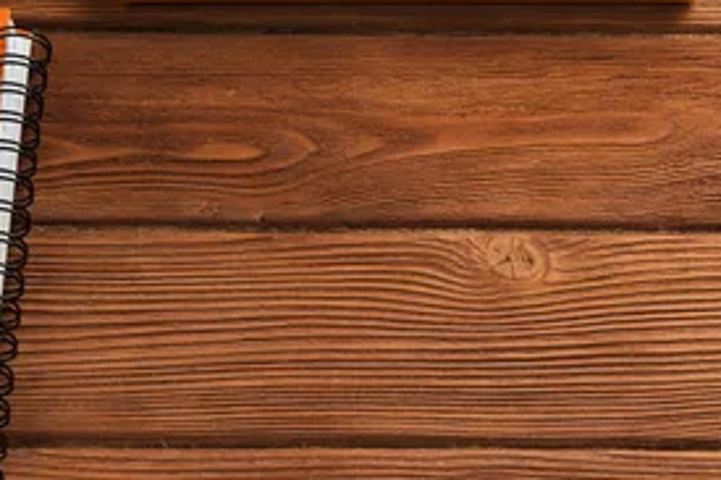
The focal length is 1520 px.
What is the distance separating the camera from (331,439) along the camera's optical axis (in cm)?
72

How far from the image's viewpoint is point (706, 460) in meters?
0.70

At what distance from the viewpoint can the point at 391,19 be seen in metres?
0.82

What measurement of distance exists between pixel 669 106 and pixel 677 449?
0.19 metres

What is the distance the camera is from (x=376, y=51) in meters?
0.81

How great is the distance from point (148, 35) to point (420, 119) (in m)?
0.15

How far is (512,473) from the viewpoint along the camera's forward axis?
27.8 inches

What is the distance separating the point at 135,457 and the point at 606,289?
242 mm

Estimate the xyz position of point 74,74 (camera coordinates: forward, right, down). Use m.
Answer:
(0.82, -0.15, -0.09)

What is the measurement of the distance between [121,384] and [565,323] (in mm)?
216

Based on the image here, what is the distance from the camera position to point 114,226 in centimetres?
78

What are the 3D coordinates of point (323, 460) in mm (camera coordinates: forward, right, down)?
(714, -17, 104)

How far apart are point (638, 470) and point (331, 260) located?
0.61 feet

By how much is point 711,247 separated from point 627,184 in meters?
0.05

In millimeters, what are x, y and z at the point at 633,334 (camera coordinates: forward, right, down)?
(735, 133, 46)

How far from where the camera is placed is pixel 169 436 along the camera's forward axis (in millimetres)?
724

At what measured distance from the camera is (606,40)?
2.66ft

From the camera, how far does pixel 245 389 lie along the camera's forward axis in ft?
2.40
